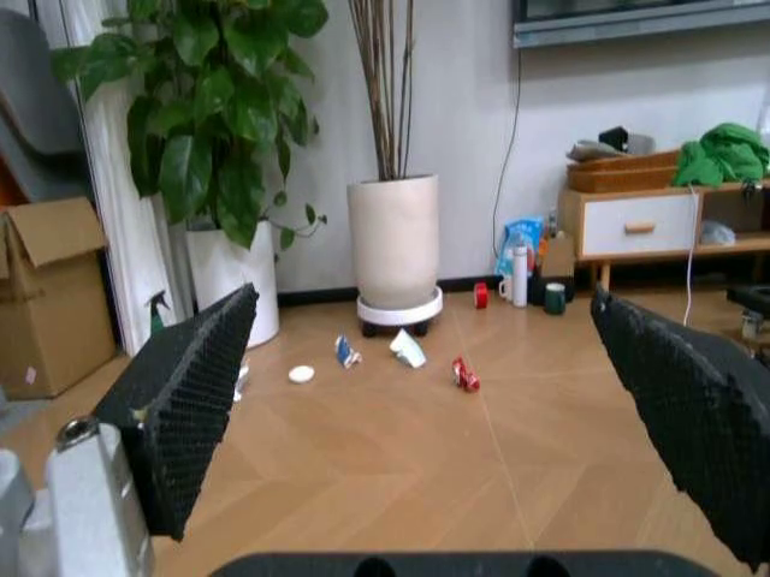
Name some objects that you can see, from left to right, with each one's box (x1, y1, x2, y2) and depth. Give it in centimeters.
- cardboard box: [0, 198, 116, 399], 147.4 cm
- green leafy plant: [53, 0, 328, 250], 145.7 cm
- green spray bottle: [147, 290, 170, 335], 164.0 cm
- white round lid: [289, 365, 315, 383], 143.7 cm
- blue crumpled wrapper: [336, 334, 362, 369], 151.5 cm
- beige plant pot: [348, 176, 439, 309], 155.9 cm
- white thermos bottle: [513, 240, 528, 308], 184.6 cm
- cardboard box: [541, 236, 575, 279], 179.9 cm
- dark green cup: [545, 282, 565, 315], 172.6 cm
- wooden cabinet: [559, 184, 770, 288], 173.4 cm
- green cloth: [673, 123, 770, 186], 169.5 cm

